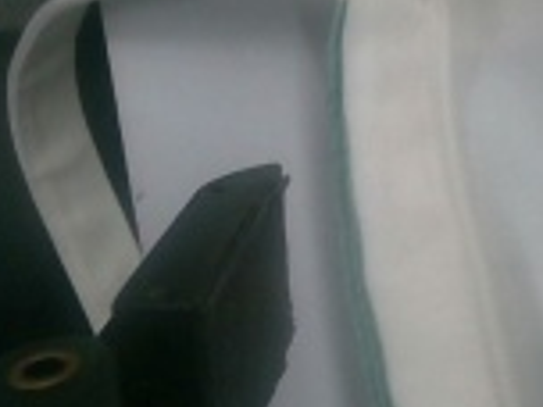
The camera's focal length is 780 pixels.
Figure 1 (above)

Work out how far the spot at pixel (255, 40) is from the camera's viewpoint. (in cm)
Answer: 20.4 cm.
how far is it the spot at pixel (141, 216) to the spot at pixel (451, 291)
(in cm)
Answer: 7.4 cm.
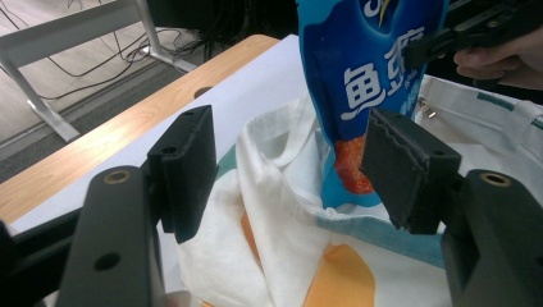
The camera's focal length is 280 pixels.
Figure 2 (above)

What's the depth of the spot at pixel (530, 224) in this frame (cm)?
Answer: 5.8 cm.
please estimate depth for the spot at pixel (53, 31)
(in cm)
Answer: 135.3 cm.
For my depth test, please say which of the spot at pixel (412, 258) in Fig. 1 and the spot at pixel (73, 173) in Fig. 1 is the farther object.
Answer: The spot at pixel (73, 173) in Fig. 1.
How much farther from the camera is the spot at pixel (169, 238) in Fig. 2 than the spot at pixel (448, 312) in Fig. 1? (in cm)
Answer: 12.9 cm.
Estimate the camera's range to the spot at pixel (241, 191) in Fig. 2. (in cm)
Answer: 26.3 cm.
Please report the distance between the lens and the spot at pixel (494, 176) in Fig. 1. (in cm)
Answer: 17.4 cm.
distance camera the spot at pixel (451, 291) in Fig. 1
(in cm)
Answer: 16.2 cm.
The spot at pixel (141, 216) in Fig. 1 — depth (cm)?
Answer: 18.9 cm.
